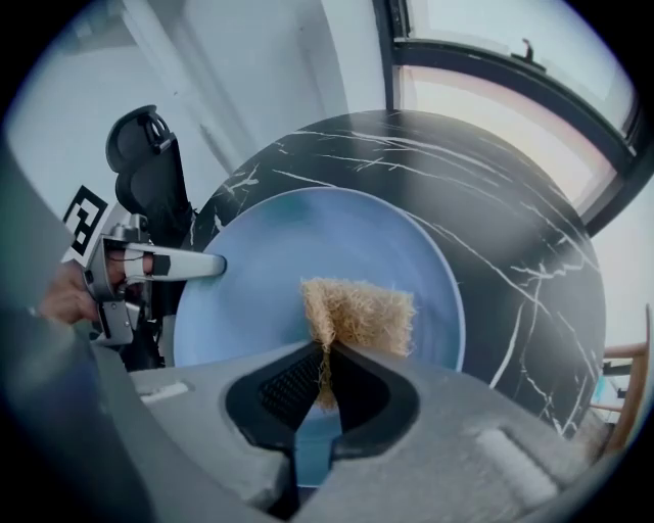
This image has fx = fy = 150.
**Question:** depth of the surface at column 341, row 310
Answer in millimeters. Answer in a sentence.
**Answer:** The surface at column 341, row 310 appears at a camera distance of 103 mm.

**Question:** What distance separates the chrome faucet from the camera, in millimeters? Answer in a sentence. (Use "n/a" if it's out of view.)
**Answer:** n/a

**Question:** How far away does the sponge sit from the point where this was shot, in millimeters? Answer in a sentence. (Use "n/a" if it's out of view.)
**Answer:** The distance between the lens and the sponge is 99 mm.

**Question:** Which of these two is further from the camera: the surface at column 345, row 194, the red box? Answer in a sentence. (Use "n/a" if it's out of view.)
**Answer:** n/a

